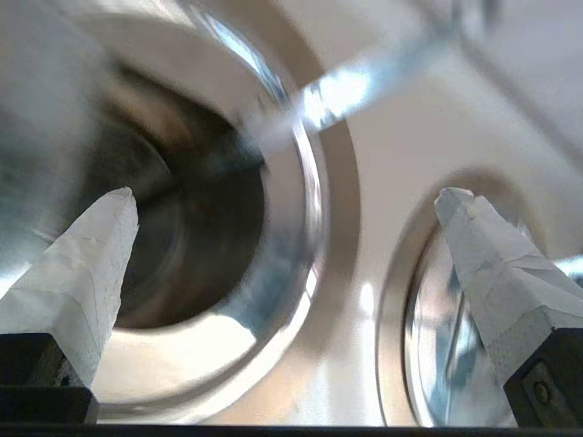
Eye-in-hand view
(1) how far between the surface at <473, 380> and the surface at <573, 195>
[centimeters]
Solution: The 3D distance between the surface at <473, 380> and the surface at <573, 195> comes to 28.4cm.
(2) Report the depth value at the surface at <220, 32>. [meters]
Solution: The surface at <220, 32> appears at a camera distance of 0.225m.
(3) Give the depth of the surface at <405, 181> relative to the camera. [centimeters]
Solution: The surface at <405, 181> has a depth from the camera of 34.5cm.
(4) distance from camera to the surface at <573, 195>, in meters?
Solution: The range from the camera to the surface at <573, 195> is 0.525m.
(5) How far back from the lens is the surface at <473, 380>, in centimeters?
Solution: Measured from the camera, the surface at <473, 380> is 40.2cm away.
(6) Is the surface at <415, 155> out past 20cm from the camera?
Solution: yes
